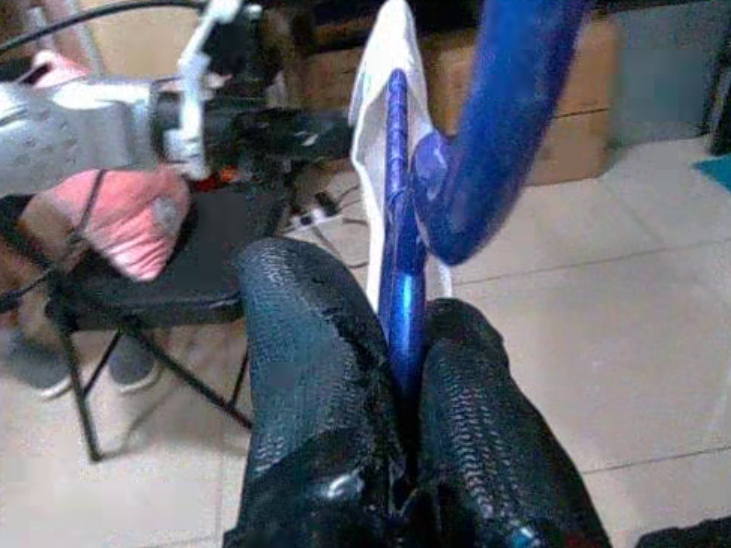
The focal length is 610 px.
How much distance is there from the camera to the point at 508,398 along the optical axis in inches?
2.71

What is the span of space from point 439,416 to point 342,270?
0.027 metres

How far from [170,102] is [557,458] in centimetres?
38.1

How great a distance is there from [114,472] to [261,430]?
1.185 meters

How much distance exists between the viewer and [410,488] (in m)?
0.062

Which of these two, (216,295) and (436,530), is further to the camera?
(216,295)

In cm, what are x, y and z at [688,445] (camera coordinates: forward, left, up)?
(101.7, -52.7, -27.9)

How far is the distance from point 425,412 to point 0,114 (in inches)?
14.33

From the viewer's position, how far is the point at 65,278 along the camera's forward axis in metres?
0.876

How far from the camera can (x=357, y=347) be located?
2.71 inches

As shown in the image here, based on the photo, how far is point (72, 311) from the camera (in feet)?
2.988

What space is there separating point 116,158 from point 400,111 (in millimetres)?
302

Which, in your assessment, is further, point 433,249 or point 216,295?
point 216,295

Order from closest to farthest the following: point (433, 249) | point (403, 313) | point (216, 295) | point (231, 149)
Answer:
point (433, 249)
point (403, 313)
point (231, 149)
point (216, 295)

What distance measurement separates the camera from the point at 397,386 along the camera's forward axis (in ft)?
0.243

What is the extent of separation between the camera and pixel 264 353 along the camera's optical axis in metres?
0.072

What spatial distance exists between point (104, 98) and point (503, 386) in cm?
37.4

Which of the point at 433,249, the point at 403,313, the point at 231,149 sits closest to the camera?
the point at 433,249

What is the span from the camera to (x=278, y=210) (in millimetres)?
1006

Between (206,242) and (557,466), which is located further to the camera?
(206,242)

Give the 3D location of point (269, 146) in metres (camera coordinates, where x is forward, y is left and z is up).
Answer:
(0.392, 0.063, 0.084)

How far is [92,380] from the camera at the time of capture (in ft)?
3.571

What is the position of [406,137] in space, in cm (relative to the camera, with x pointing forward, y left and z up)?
(14.0, -0.9, 3.2)
